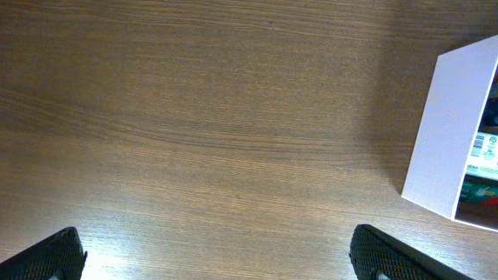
Question: does the gripper need to shift left to line up with the box at (466, 66)
Format: JSON
Answer: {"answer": false}

Question: How far does the TCP still need to travel forward to reach the level of the box at (466, 66), in cm? Format: JSON
Answer: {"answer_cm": 24.0}

Question: How far is the box at (466, 66) from the tool's pointing line, up or down, in the wrist camera image, in cm? Format: JSON Positive means down.
Answer: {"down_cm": -1.2}

